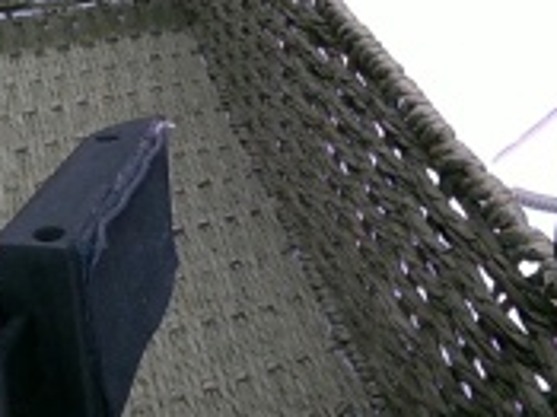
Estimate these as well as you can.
I'd like to know how much farther the spot at pixel (253, 81) is than the spot at pixel (135, 323) from where the camera is. [mm]
=> 208 mm.
Distance of the spot at pixel (545, 288) from the lens (mm)?
=> 138 mm.
What depth does the camera see the spot at pixel (456, 11) at (mm)?
=> 433 mm.
Estimate the camera's range to the spot at pixel (71, 297). [mm]
=> 77 mm.
